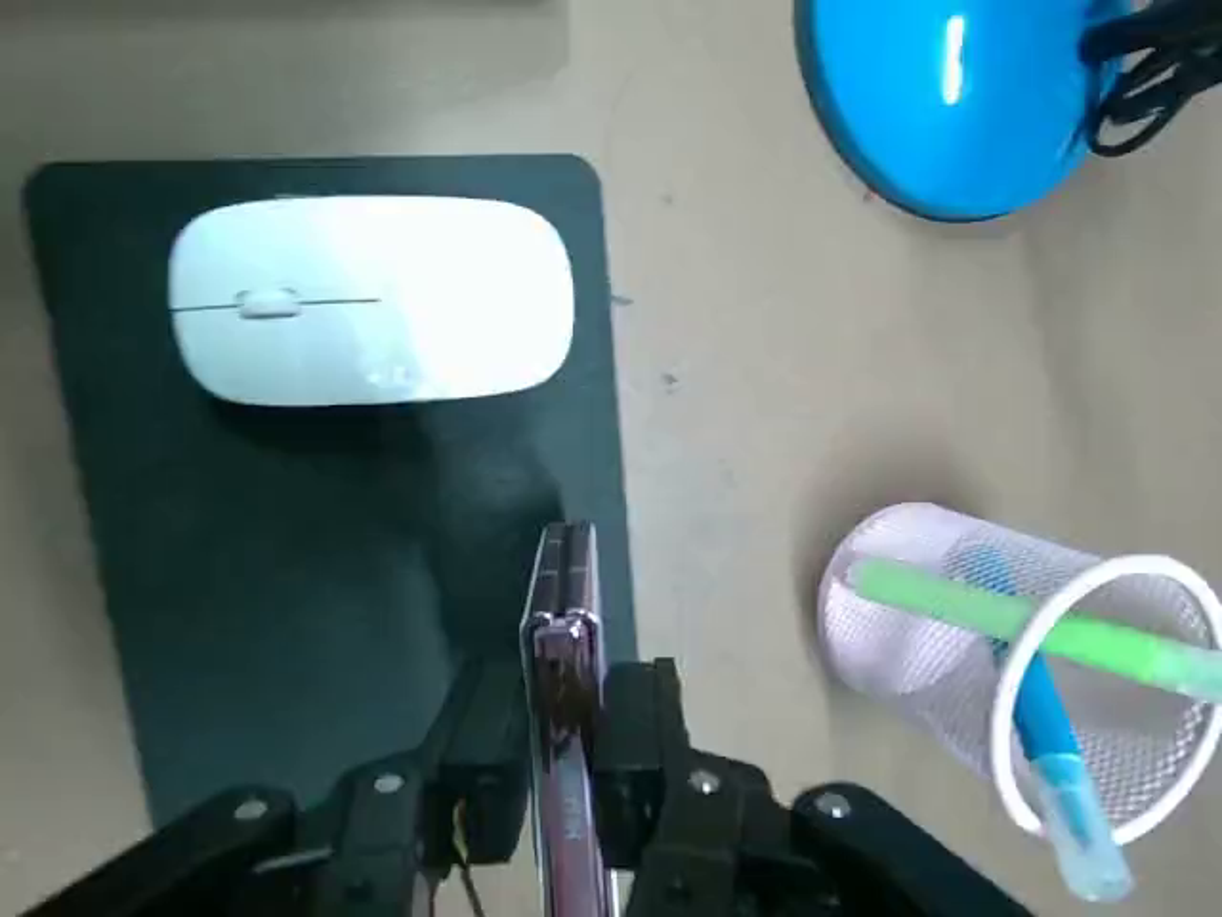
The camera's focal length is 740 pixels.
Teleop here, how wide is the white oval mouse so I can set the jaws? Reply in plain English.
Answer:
Probably around 6 cm.
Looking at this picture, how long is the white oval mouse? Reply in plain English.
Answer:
Best guess, 11 cm.
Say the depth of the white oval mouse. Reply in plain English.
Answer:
Somewhere near 20 cm.
